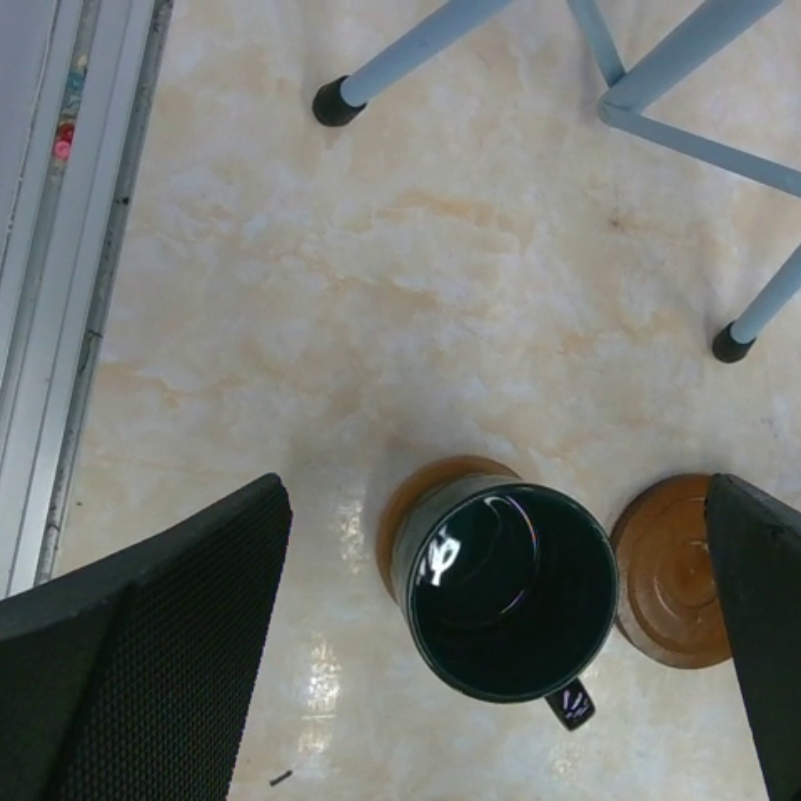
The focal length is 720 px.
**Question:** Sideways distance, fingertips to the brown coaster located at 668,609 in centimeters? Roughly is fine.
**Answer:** 10 right

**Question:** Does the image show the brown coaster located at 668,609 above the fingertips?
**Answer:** no

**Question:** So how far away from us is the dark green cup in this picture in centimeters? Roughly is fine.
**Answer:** 37

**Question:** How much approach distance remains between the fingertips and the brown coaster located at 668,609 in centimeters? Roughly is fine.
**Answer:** 9

